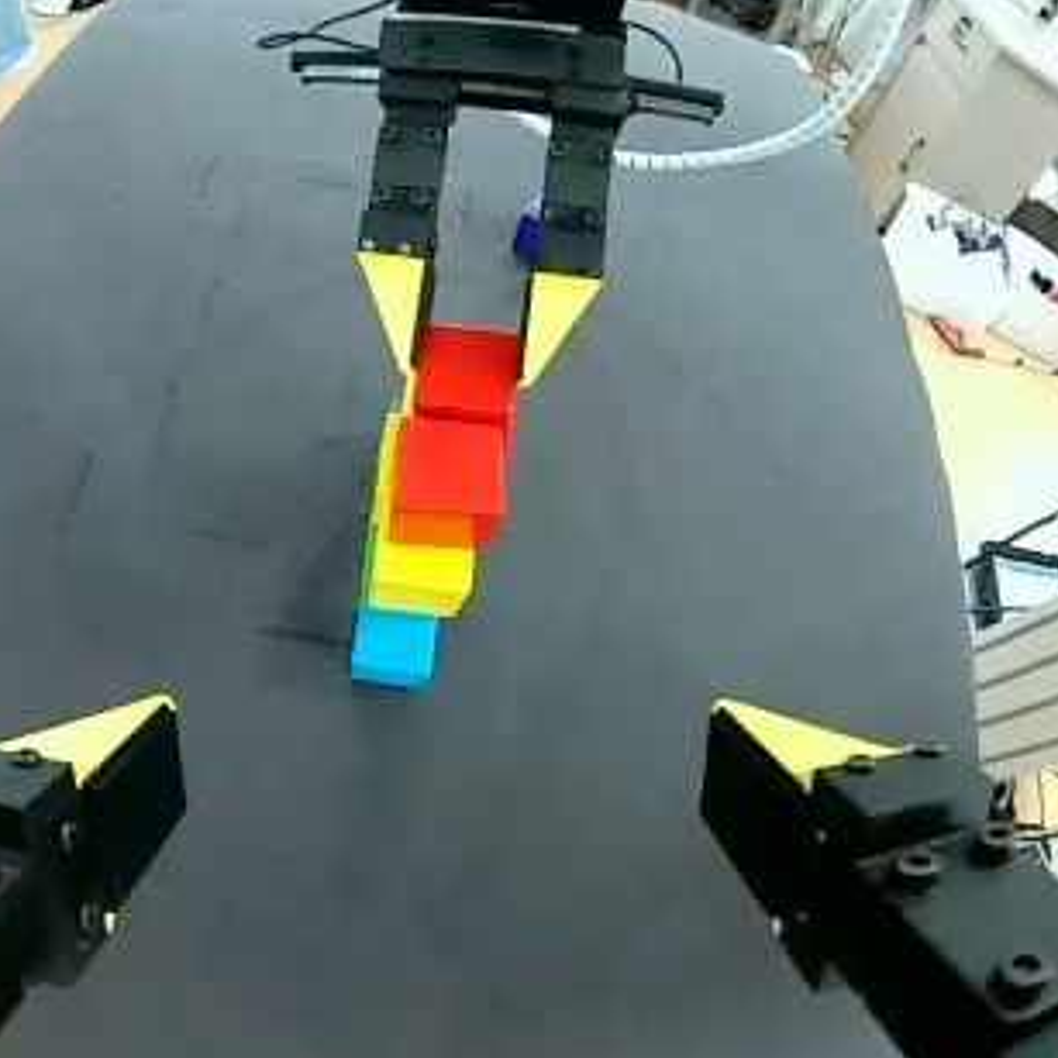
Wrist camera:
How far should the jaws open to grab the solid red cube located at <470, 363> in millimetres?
Probably around 31 mm.
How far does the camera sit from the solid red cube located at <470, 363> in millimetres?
Approximately 232 mm.
